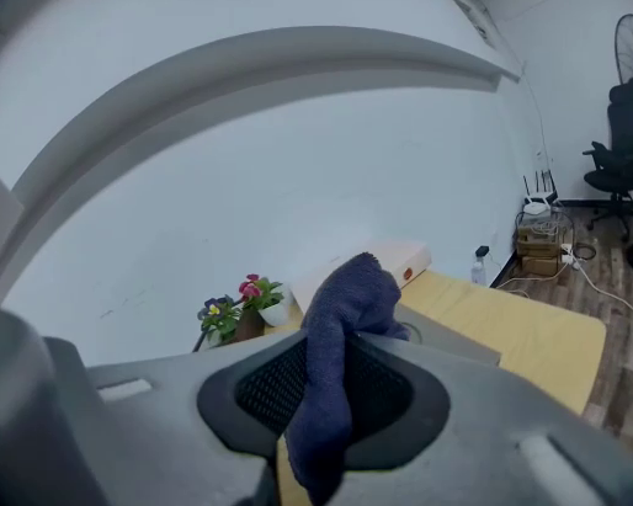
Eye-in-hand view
**Question:** The blue cloth at (340, 335) closer than point (495, 198)?
1) Yes
2) No
**Answer:** 1

**Question:** Would you say point (306, 357) lies more than 6cm from where the camera is?
1) No
2) Yes
**Answer:** 2

**Question:** What's the depth of point (163, 261) in this frame?
1) 30.2cm
2) 45.7cm
3) 13.2cm
4) 19.9cm
**Answer:** 2

**Question:** Estimate the distance between the camera and point (358, 133).
1) 28.9cm
2) 55.7cm
3) 107.3cm
**Answer:** 2

**Question:** How far is point (387, 193) from me, looking through this camera?
1) 38.2cm
2) 62.0cm
**Answer:** 2

**Question:** how far between point (358, 133) and the blue cloth at (340, 335)
1) 66.1cm
2) 132.3cm
**Answer:** 1

**Question:** How far off is point (189, 89) from whoever took this picture?
1) 17.2cm
2) 37.6cm
3) 81.8cm
**Answer:** 2

